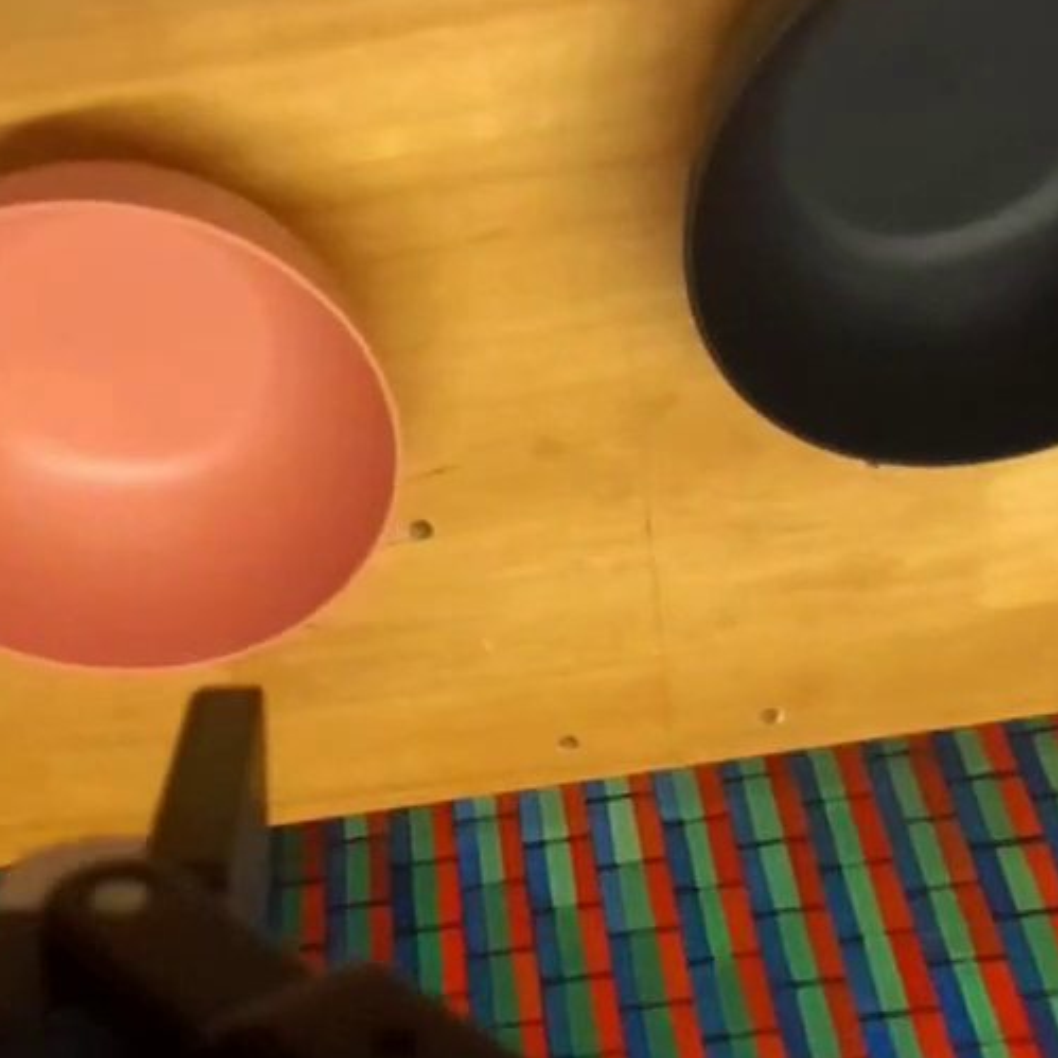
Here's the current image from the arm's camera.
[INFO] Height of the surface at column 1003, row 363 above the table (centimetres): 3.6
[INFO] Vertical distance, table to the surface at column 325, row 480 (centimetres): 3.9
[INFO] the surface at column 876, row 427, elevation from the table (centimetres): 5.7
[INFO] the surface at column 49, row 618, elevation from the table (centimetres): 5.2
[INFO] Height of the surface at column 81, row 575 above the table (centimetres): 3.6
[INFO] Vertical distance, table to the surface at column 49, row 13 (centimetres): 0.0
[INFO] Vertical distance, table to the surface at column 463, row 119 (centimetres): 0.0
